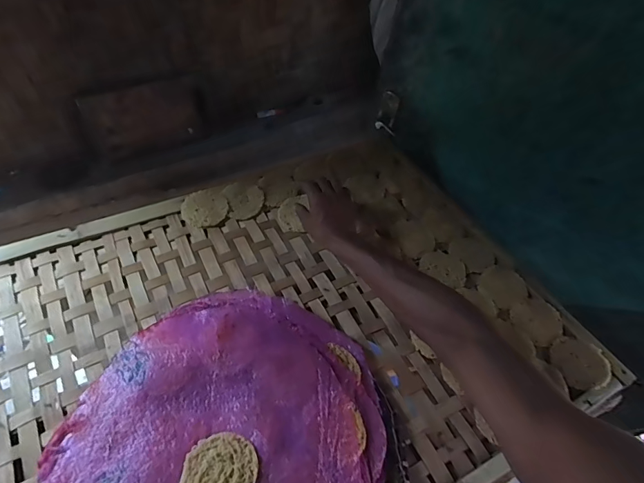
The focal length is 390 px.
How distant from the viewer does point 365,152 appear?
2.726 feet

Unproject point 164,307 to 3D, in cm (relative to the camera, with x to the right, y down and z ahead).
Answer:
(-23.8, 10.0, 59.0)

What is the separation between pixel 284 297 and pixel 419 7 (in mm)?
535

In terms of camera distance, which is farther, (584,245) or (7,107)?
(7,107)

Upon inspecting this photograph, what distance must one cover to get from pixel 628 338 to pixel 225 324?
2.308 ft

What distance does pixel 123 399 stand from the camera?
1.508 feet

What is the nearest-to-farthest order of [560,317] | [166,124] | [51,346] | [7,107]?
[51,346], [560,317], [7,107], [166,124]

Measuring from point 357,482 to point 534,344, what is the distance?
1.106 feet

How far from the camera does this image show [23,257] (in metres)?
0.617

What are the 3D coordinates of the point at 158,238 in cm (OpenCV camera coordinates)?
(-27.7, -0.5, 66.3)

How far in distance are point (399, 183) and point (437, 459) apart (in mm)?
480

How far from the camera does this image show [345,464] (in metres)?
0.436

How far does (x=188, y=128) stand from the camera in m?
0.953

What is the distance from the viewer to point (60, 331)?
0.554m

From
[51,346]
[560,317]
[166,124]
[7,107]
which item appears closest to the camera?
[51,346]

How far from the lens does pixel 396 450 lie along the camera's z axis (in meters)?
0.477

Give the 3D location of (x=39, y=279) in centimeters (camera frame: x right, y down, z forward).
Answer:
(-43.3, 5.9, 60.0)

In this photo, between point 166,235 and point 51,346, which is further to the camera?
point 166,235

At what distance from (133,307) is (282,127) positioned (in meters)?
0.599

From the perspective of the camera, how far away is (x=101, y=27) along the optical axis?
0.738m

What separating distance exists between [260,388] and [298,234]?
0.289 m

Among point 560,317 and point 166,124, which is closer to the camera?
point 560,317

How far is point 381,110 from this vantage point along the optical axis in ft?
2.724
